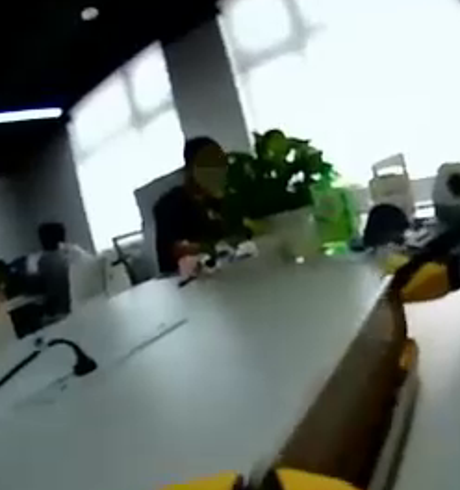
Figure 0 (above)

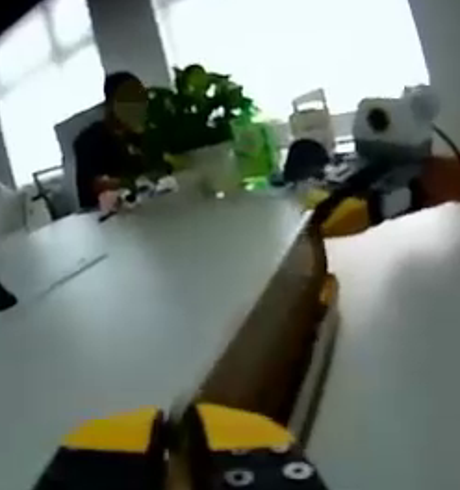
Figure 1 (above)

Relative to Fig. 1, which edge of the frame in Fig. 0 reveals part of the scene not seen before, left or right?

left

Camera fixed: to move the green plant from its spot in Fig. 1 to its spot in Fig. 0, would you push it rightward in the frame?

yes

